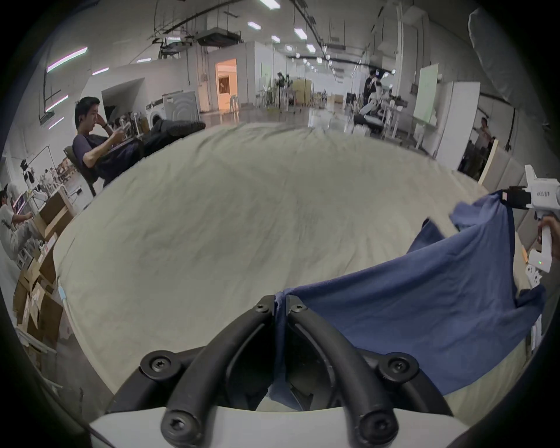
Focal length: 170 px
**the depth at the point at (355, 124)?**
121.9 in

**Next: the point at (149, 174) or the point at (320, 83), which is closer to the camera?**
the point at (149, 174)

**Would you say the point at (271, 179) or the point at (216, 233) is farther from the camera?**
the point at (271, 179)

**Please give distance of the point at (320, 83) from the point at (333, 234).**
284.2 in

**The point at (333, 234) is less than 5 in from camera, true?**
no

**What's the camera depth reading for the point at (355, 257)?**
8.7 in

**Next, the distance between the point at (216, 233) and the point at (355, 124).**
160.1 in

